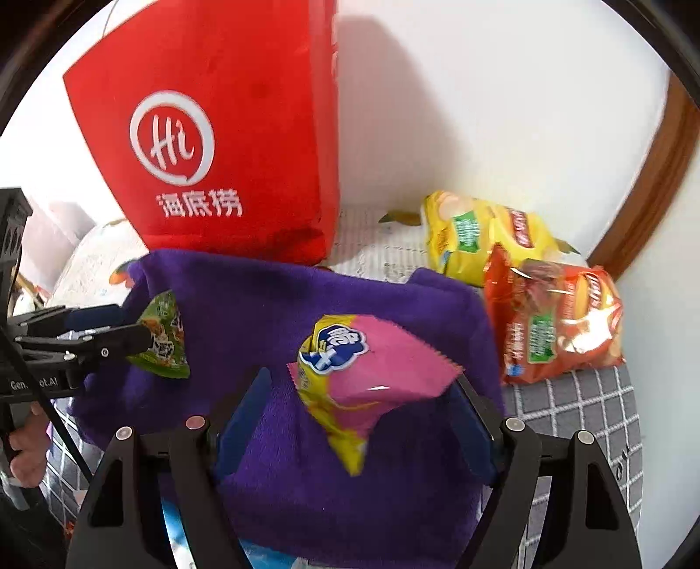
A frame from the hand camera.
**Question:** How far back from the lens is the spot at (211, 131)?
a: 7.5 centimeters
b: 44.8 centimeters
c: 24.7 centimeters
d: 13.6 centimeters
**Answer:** d

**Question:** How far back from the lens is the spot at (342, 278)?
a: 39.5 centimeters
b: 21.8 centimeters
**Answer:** b

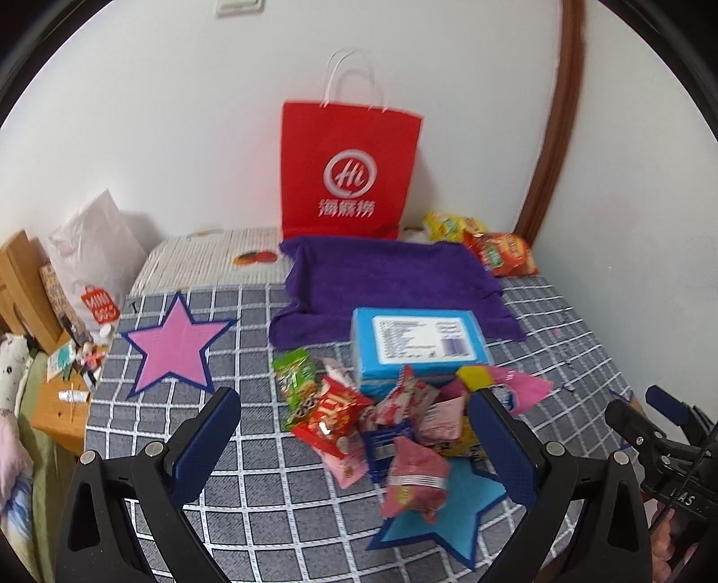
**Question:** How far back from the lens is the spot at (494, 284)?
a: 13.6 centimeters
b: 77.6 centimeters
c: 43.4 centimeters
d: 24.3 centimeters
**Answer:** c

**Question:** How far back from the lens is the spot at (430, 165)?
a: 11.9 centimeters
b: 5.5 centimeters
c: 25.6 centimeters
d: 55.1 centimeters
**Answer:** d

